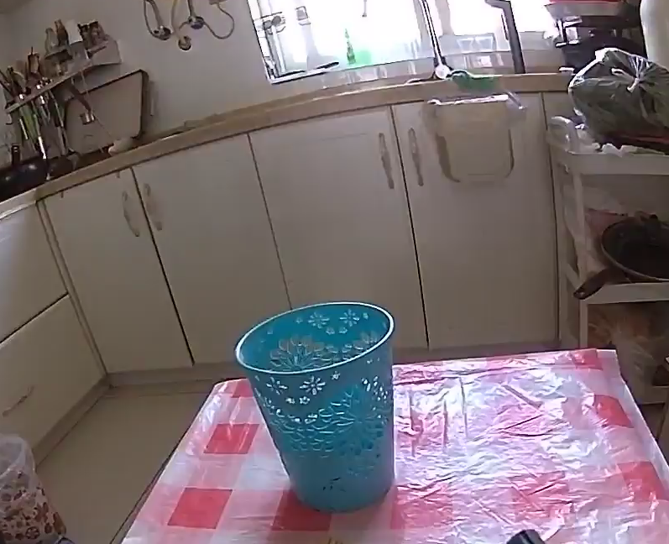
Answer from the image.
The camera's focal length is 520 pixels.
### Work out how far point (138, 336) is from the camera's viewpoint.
5.2 feet

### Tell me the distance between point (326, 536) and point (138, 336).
4.4 feet

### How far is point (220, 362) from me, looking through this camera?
5.1 feet

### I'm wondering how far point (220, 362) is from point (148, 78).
3.7 feet

